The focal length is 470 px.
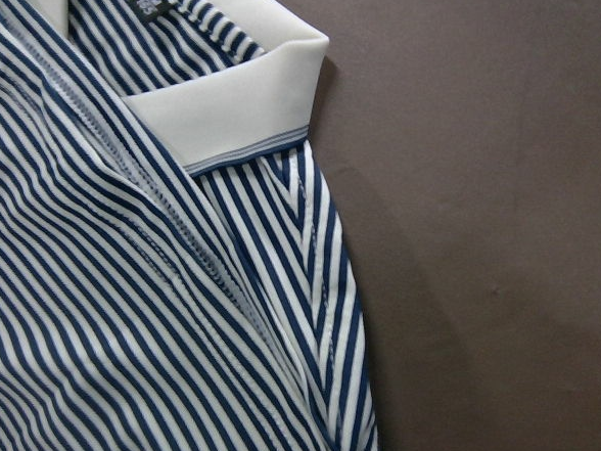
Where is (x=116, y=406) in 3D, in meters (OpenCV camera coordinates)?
(-0.073, 0.072, 0.188)

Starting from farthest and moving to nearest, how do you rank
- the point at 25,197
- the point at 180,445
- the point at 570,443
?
the point at 25,197 > the point at 180,445 > the point at 570,443

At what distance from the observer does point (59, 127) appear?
20.5cm

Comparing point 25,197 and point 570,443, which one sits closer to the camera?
point 570,443

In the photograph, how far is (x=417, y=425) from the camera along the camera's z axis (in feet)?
0.549

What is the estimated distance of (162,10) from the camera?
0.670 ft

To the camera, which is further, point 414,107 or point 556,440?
point 414,107

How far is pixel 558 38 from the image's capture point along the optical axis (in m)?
0.176

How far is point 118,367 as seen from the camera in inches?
7.38

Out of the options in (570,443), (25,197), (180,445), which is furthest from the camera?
(25,197)

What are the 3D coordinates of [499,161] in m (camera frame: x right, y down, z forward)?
(0.073, -0.024, 0.174)

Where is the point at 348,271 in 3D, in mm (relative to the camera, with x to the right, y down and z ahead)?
(18, 17, 177)

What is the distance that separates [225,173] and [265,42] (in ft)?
0.183

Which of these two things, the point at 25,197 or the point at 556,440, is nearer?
the point at 556,440

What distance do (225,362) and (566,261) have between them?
13.0cm

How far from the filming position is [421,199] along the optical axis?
0.178 metres

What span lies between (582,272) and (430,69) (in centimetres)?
9.3

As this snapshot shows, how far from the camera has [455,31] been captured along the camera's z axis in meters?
0.185

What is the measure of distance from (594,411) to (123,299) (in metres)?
0.178

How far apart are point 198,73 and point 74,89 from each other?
0.056 meters

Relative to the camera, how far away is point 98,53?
0.217m

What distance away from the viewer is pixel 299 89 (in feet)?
0.606

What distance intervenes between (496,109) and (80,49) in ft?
0.603
